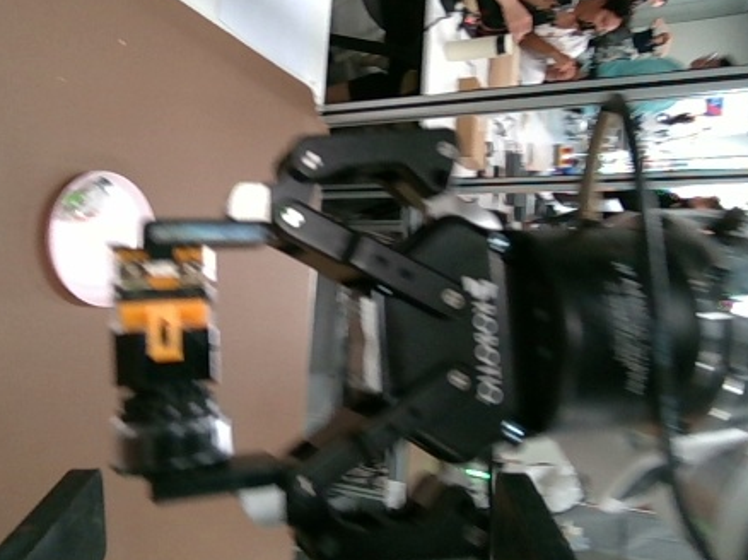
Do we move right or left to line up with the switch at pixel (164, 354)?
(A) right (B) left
B
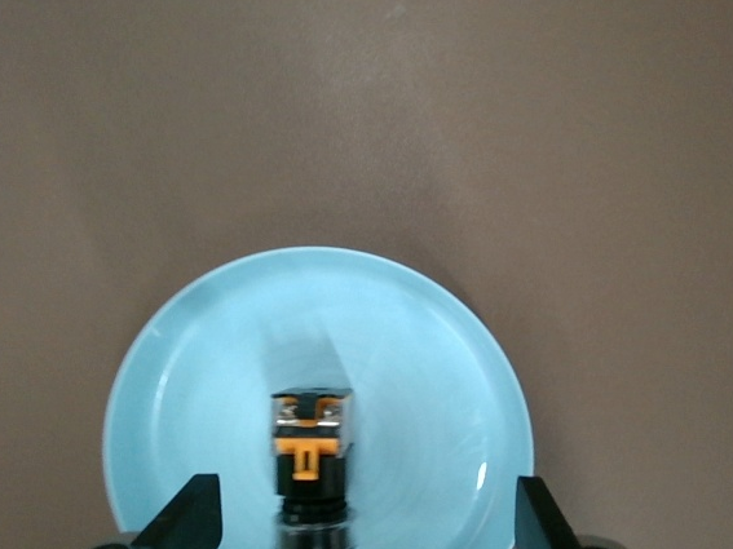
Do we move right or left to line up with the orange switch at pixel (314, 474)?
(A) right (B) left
B
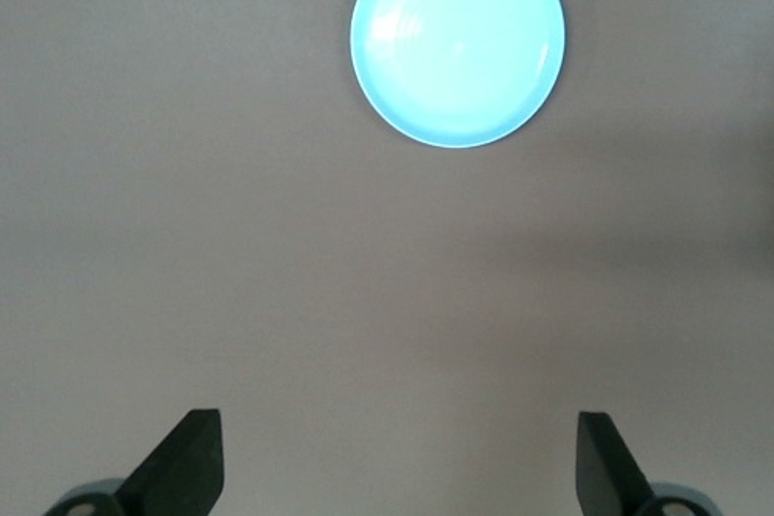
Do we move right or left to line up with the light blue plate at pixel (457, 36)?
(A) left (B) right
B
